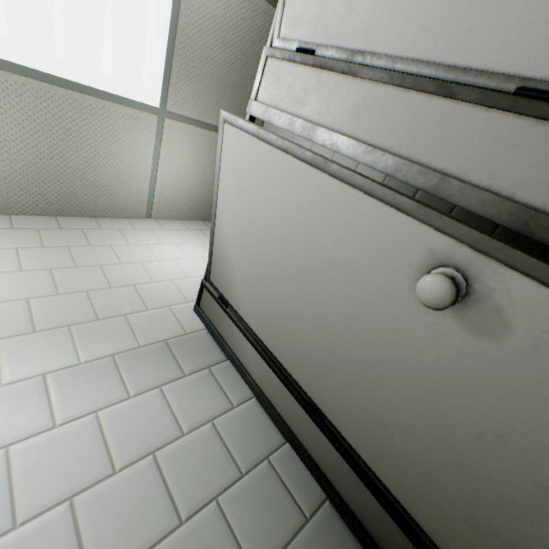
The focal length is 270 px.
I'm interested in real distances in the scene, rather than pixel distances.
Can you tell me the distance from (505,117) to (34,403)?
1668mm

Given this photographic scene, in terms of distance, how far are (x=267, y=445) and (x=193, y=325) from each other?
2.51 ft

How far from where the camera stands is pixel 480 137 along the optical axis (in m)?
0.62

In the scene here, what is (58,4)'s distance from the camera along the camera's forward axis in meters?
1.51

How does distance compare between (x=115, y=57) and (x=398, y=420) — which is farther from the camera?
(x=115, y=57)

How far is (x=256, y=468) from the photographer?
110 cm

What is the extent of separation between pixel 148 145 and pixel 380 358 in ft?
7.57

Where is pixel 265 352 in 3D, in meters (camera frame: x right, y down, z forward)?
(-0.04, 0.35, 1.24)

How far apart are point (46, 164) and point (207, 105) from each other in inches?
49.7

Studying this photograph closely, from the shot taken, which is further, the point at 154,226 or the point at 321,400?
the point at 154,226

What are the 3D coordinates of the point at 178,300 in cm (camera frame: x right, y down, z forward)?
(-61, 17, 176)

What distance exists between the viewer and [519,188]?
0.58 metres

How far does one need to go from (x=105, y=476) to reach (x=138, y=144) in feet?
7.05

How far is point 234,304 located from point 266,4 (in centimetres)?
239

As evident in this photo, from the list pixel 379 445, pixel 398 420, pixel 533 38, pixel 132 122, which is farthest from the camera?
pixel 132 122

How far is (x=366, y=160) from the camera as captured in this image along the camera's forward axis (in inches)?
31.6

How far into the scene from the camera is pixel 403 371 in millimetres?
729

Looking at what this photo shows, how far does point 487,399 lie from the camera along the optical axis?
0.59 m

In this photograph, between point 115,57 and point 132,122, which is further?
point 132,122

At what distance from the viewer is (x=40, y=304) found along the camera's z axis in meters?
1.39

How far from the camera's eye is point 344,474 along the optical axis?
99 centimetres

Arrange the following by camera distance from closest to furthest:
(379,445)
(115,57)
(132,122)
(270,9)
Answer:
1. (379,445)
2. (115,57)
3. (132,122)
4. (270,9)

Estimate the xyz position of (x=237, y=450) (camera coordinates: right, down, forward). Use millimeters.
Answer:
(-153, 724, 1128)
